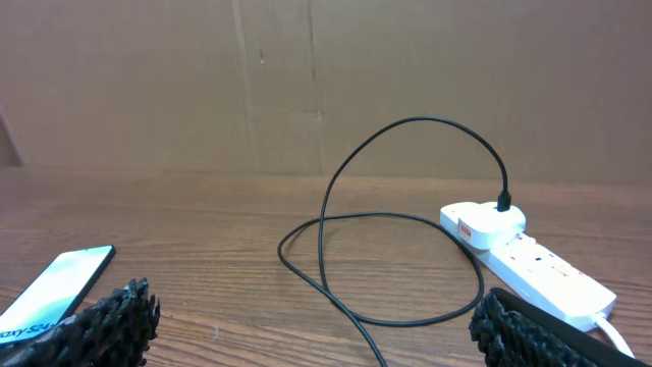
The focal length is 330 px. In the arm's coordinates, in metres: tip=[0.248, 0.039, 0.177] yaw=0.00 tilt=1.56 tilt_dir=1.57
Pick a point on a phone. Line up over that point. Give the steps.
Phone: at (51, 299)
Spot straight below the gripper: below the picture
Offset right in the picture: about -0.328 m
Offset up in the picture: about 0.214 m
Picture right, in the arm's axes = (cos(yaw), sin(yaw)) = (cos(0.00), sin(0.00)) = (1.000, 0.000)
Picture up, in the arm's axes = (-sin(yaw), cos(yaw)) = (0.000, 1.000)
Move = offset right * picture right + offset up * picture up = -0.328 * (1.000, 0.000) + 0.214 * (0.000, 1.000) = (-0.328, 0.214) m
Target = tip + move = (0.248, 0.039) + (-0.328, 0.214) = (-0.080, 0.253) m
Length of the move = sqrt((-0.328)^2 + 0.214^2) = 0.392 m
Lined up already (within 0.02 m)? 0.392 >= 0.02, so no
